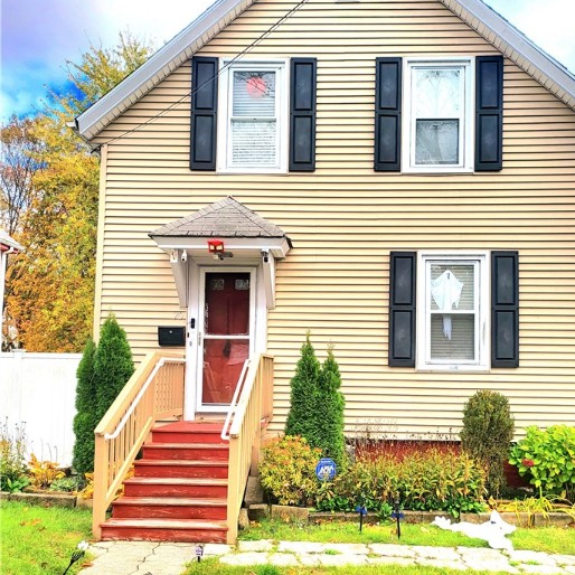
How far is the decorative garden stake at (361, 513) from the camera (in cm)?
615.2
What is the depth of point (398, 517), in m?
5.515
